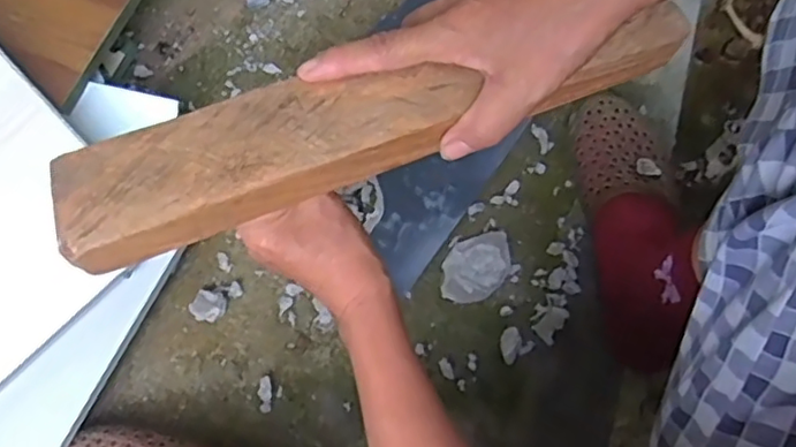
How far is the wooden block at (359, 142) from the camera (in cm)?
33.4
